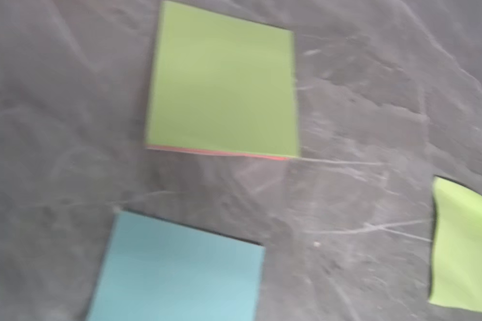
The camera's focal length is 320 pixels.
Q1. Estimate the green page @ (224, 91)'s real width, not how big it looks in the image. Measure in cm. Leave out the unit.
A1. 7.8

